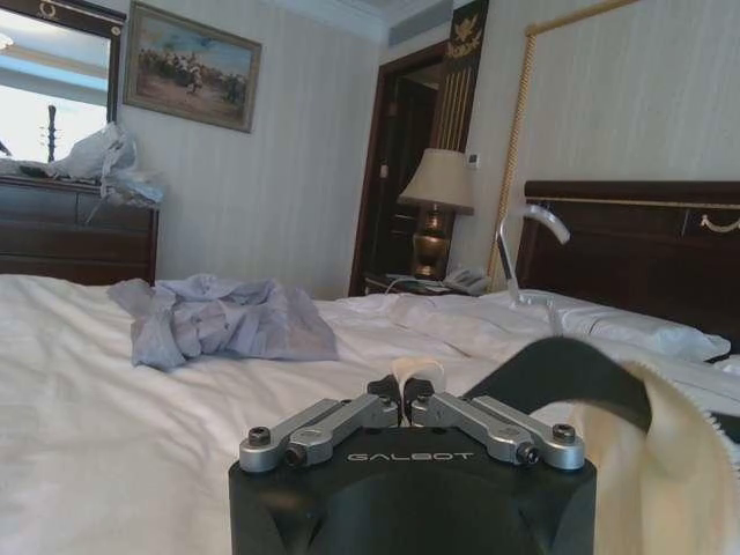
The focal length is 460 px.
Query: At what distance from the camera does point [703, 88] appear (metres)?
Result: 1.68 meters
Query: Q: distance between point [228, 84] and point [407, 16] (metres)?
Result: 1.39 meters
Query: Is point [393, 42] farther from the camera than point [505, 350], or is it the other way around?
Result: point [393, 42]
